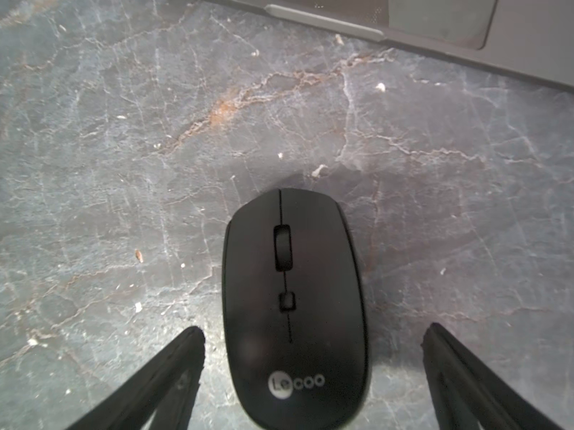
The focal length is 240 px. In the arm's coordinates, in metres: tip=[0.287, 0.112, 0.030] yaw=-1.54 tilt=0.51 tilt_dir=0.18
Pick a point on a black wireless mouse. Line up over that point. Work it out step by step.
Black wireless mouse: at (293, 305)
Going straight down, the gripper lands at: (314, 345)
Error right in the image ≈ -0.006 m
Error up in the image ≈ 0.017 m
Image right, in the arm's axes = (cos(yaw), sin(yaw)) = (cos(-1.54), sin(-1.54)) = (0.031, -1.000)
Image up, in the arm's axes = (-sin(yaw), cos(yaw)) = (1.000, 0.031)
Move = error right × image right + error up × image up = -0.006 × (0.031, -1.000) + 0.017 × (1.000, 0.031) = (0.017, 0.007) m
Target = tip + move = (0.287, 0.112) + (0.017, 0.007) = (0.304, 0.119) m
Length of the move = √(0.017² + 0.007²) = 0.018 m
Lined up already (within 0.02 m)? 0.018 < 0.02, so yes
